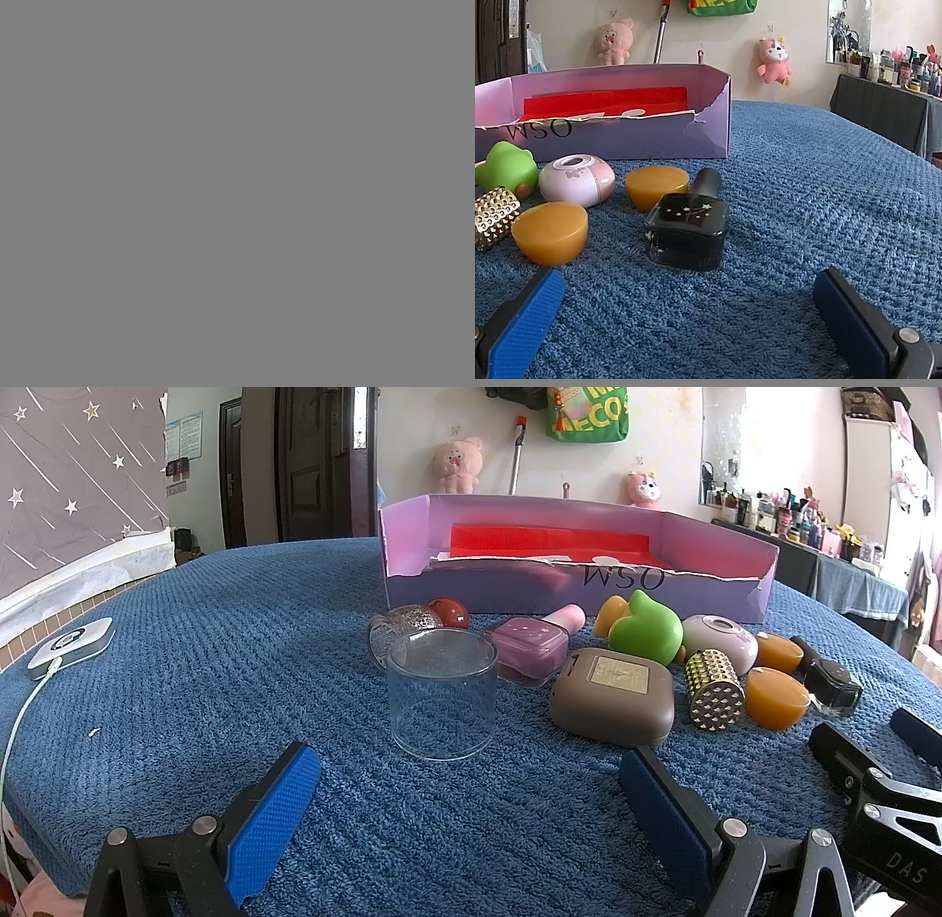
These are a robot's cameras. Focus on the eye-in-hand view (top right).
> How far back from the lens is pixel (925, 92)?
131.3 centimetres
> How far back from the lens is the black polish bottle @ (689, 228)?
12.1 centimetres
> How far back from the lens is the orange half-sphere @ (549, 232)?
11.7 centimetres
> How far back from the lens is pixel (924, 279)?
11.2 centimetres
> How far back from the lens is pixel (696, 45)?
130.1 centimetres
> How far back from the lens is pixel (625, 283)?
11.4 centimetres
